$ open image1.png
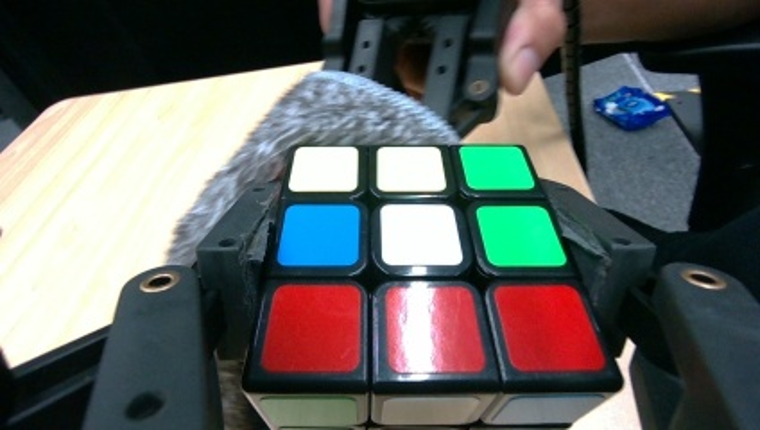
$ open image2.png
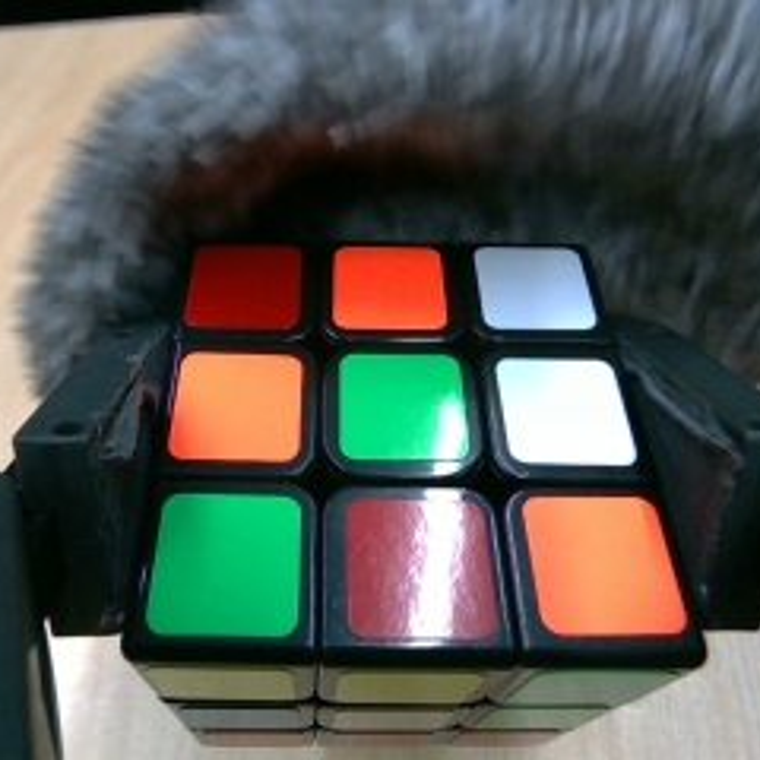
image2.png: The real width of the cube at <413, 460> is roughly 2 centimeters.
